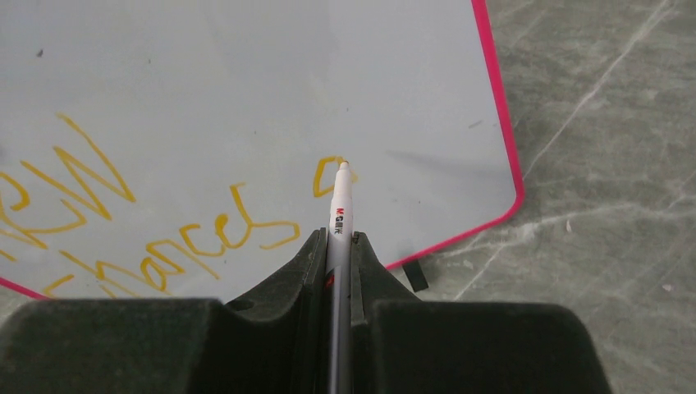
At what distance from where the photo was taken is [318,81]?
0.649 ft

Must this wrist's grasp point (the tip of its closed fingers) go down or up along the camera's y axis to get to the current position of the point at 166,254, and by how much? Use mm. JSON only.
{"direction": "down", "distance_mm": 26}

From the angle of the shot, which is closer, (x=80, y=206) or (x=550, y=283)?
(x=80, y=206)

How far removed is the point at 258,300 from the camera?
2.92 inches

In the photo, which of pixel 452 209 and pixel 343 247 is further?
pixel 452 209

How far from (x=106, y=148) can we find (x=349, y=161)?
0.147 meters

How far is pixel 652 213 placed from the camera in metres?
0.270

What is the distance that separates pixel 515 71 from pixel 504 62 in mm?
13

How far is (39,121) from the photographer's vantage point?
0.638 feet

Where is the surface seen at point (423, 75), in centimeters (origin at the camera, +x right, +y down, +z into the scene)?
(3.9, -6.7, 19.7)

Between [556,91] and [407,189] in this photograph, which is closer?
[407,189]

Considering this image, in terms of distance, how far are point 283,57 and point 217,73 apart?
38 millimetres

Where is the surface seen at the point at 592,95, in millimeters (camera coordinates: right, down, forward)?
(198, -83, 293)

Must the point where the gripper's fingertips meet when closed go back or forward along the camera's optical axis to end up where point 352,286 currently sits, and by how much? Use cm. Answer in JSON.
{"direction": "back", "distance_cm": 6.3}

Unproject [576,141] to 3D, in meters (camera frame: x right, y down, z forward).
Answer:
(0.184, -0.045, 0.292)

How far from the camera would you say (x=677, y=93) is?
276mm

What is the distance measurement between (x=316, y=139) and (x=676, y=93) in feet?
0.936

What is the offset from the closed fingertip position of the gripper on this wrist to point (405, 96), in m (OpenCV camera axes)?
(0.035, -0.076, 0.056)

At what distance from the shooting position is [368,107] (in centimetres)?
20.9

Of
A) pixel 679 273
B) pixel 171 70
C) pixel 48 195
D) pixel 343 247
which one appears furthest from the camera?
pixel 679 273

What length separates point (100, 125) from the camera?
0.201 m

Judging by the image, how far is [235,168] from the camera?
0.232 m

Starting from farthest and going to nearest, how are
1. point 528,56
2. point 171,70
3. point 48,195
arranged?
point 528,56
point 48,195
point 171,70

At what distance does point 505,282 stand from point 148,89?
0.289m

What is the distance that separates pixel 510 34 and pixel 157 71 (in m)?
0.289

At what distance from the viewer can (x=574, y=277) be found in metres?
0.279

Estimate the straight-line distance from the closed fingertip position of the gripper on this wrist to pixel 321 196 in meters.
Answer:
0.108
